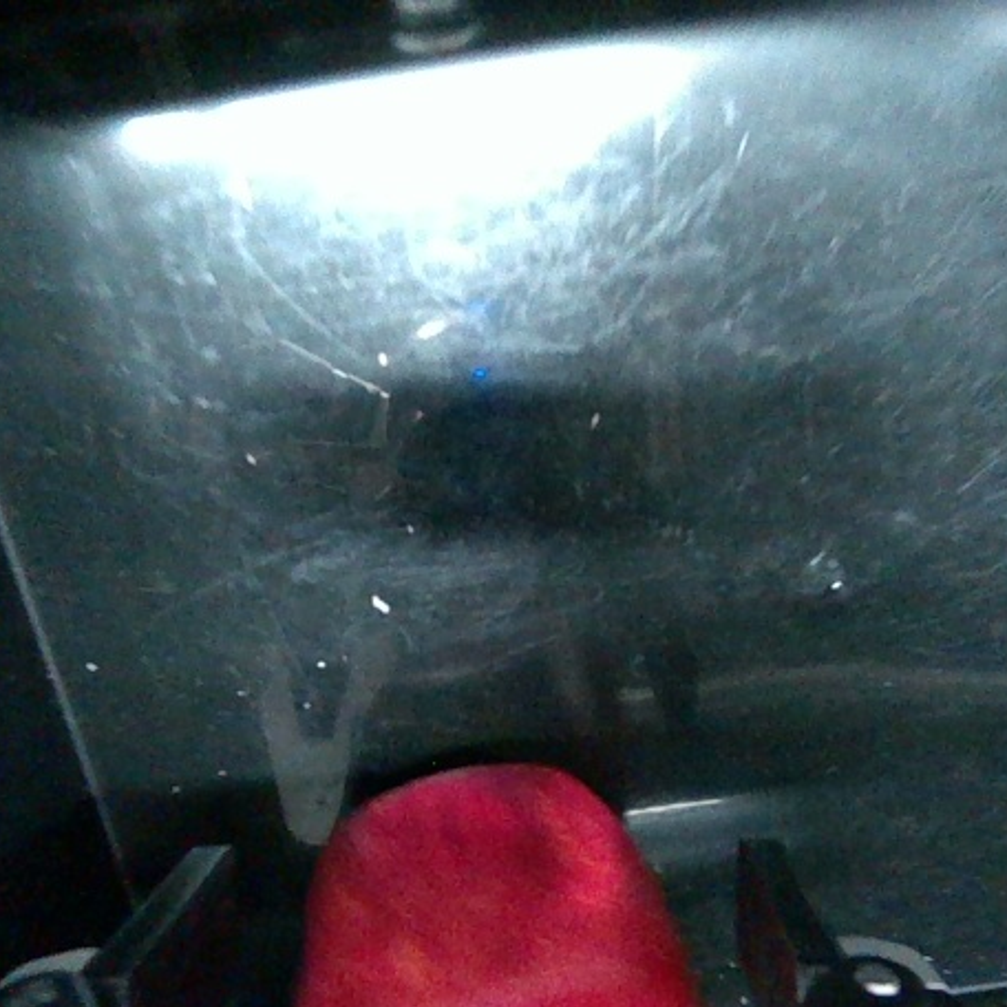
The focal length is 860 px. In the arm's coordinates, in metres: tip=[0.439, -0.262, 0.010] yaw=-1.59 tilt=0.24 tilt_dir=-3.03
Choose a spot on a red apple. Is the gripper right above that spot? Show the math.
Red apple: pixel (491, 917)
Going straight down, the gripper lands at: (493, 808)
Error right in the image ≈ 0.002 m
Error up in the image ≈ 0.015 m, ignoring height (the point only appears below the landing spot because of the viewpoint)
Image right, in the arm's axes = (cos(yaw), sin(yaw)) = (cos(-1.59), sin(-1.59)) = (-0.019, -1.000)
Image up, in the arm's axes = (-sin(yaw), cos(yaw)) = (1.000, -0.019)
Move = error right · image right + error up · image up = 0.002 · (-0.019, -1.000) + 0.015 · (1.000, -0.019) = (0.015, -0.002) m
Goal = tip + move = (0.439, -0.262) + (0.015, -0.002) = (0.454, -0.264) m
Length of the move = √(0.015² + (-0.002)²) = 0.015 m
Lined up (within 0.02 m)? 0.015 < 0.02, so yes
